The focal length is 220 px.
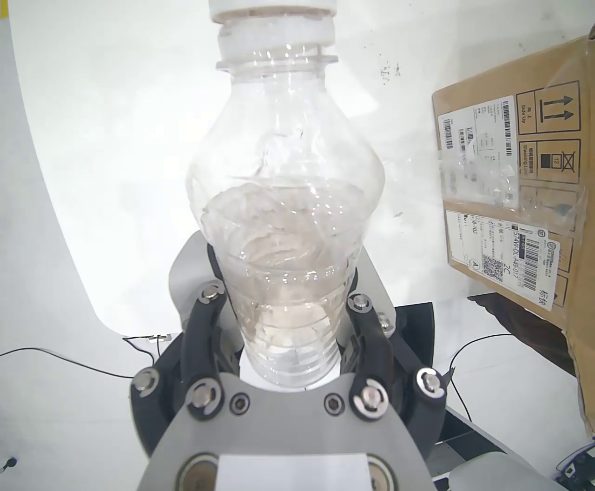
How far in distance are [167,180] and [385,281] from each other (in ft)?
1.06

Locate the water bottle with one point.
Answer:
(283, 186)

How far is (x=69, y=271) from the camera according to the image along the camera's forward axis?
34.15 inches

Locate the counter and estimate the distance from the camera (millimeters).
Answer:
(116, 140), 234 millimeters

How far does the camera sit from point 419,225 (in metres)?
0.31

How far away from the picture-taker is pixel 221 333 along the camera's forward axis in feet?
0.28

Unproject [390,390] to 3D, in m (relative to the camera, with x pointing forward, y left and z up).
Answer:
(0.063, -0.030, -0.042)

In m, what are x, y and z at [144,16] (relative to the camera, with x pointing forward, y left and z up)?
(0.197, 0.144, 0.229)

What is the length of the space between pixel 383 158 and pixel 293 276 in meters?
0.25

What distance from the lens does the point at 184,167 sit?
0.25m

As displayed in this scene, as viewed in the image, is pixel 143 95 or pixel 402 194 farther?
pixel 402 194

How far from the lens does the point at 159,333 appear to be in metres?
0.32

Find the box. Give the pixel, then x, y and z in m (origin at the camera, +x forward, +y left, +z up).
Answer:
[512, 186], at (0.196, -0.210, 0.058)

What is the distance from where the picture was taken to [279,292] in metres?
0.08

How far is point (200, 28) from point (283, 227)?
26.5 centimetres

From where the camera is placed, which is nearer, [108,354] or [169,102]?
[169,102]

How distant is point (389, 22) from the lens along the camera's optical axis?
0.722 feet

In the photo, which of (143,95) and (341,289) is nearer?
(341,289)

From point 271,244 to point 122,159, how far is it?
0.27 metres

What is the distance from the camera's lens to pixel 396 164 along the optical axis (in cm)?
27.4
